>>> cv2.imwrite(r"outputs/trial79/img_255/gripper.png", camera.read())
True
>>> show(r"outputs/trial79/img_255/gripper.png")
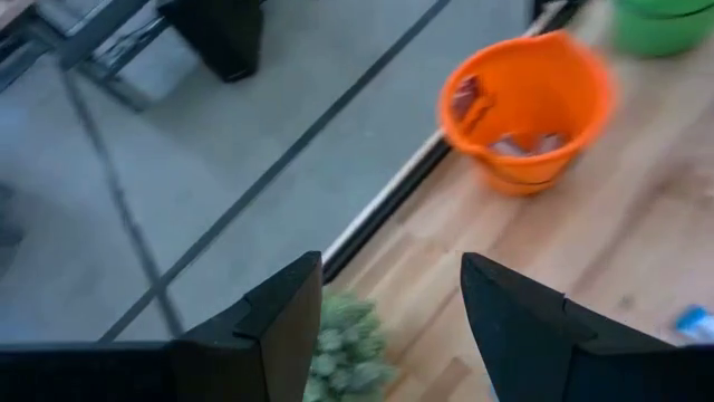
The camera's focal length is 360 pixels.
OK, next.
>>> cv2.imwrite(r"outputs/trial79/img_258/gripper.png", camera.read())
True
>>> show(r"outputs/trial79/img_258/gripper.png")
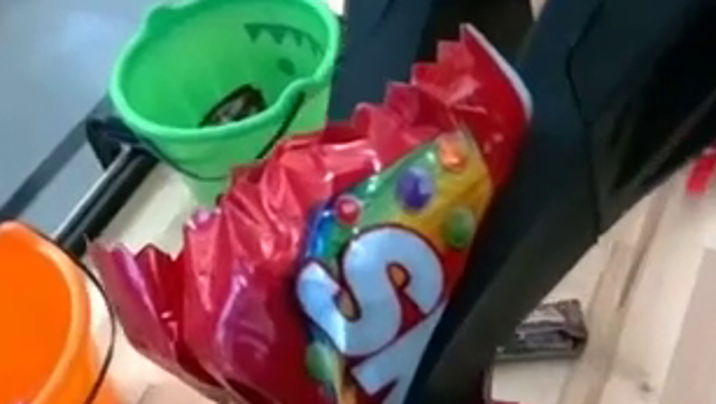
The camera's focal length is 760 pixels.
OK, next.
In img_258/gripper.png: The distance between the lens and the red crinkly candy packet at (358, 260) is 8.0 cm.
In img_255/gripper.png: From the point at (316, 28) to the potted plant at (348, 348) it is 226.3 cm.
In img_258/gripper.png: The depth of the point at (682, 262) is 53.2 cm.
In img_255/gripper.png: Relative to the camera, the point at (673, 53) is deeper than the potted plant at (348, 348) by 11.0 cm.
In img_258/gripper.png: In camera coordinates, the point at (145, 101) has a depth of 57.0 cm.
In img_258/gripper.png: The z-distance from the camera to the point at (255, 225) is 8.1 cm.
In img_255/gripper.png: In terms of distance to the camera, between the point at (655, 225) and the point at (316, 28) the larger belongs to the point at (316, 28).
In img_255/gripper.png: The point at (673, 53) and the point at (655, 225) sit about 24.2 cm from each other.
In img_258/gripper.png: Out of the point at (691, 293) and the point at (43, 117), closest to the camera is the point at (691, 293).
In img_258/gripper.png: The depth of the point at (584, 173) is 8.8 cm.
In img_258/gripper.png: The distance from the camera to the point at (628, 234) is 55.3 cm.
